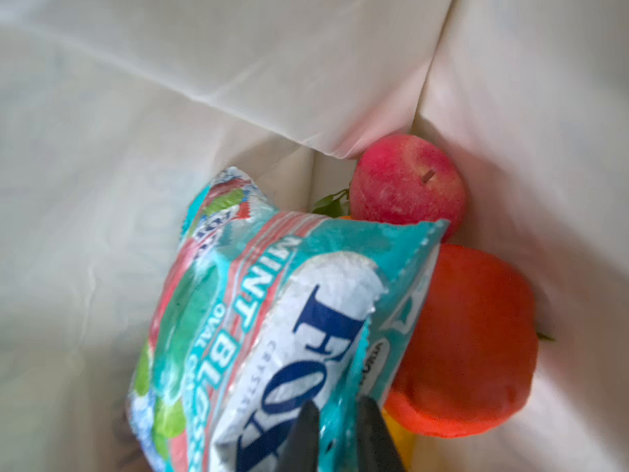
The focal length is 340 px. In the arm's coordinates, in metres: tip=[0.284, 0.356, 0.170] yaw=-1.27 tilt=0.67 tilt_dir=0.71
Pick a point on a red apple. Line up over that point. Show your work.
Red apple: at (407, 185)
Spot straight below the gripper: (335, 420)
Error right in the picture ≈ 0.015 m
Error up in the picture ≈ 0.076 m
Picture right, in the arm's axes = (cos(yaw), sin(yaw)) = (cos(-1.27), sin(-1.27)) = (0.296, -0.955)
Picture up, in the arm's axes = (-sin(yaw), cos(yaw)) = (0.955, 0.296)
Move = error right * picture right + error up * picture up = 0.015 * (0.296, -0.955) + 0.076 * (0.955, 0.296) = (0.077, 0.008) m
Target = tip + move = (0.284, 0.356) + (0.077, 0.008) = (0.361, 0.364) m
Distance to move = sqrt(0.077^2 + 0.008^2) = 0.077 m
Lined up before the move (within 0.02 m)? 0.077 >= 0.02, so no
